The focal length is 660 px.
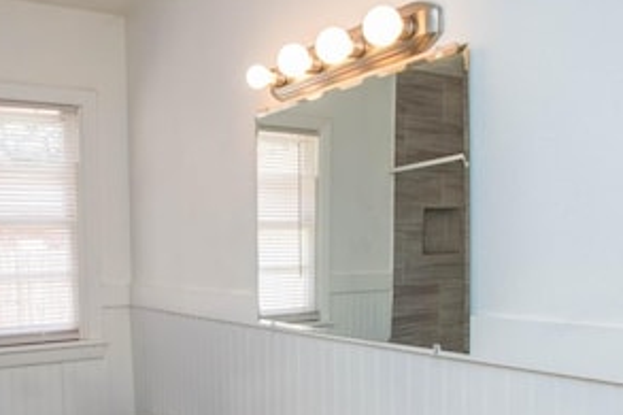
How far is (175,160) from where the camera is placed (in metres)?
2.48

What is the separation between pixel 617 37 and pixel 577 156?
0.65ft

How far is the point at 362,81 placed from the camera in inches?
64.6

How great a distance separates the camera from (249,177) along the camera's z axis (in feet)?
6.78

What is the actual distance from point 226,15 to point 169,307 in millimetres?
1067

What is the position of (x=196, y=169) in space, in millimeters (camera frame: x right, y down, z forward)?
(-412, -130, 2348)

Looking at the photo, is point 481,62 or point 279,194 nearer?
point 481,62

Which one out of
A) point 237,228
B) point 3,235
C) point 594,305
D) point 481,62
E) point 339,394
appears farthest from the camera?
point 3,235

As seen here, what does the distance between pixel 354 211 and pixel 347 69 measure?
1.12 ft

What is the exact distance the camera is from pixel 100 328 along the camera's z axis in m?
2.71

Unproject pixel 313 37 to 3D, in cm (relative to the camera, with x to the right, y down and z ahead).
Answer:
(0, -44, 185)

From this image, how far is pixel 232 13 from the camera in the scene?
218 centimetres

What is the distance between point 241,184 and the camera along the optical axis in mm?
2106

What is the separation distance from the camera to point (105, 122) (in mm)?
2801

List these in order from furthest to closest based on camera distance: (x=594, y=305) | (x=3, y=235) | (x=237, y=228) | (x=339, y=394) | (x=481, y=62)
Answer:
(x=3, y=235) → (x=237, y=228) → (x=339, y=394) → (x=481, y=62) → (x=594, y=305)

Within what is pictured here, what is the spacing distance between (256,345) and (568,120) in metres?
1.12

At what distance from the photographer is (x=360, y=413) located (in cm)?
162

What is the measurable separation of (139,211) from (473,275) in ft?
5.66

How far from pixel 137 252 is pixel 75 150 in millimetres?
496

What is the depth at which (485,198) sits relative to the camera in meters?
1.39

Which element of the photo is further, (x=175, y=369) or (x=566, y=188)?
(x=175, y=369)

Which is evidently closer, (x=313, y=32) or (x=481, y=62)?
(x=481, y=62)

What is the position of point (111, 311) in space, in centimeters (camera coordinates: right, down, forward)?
(-87, 45, 275)
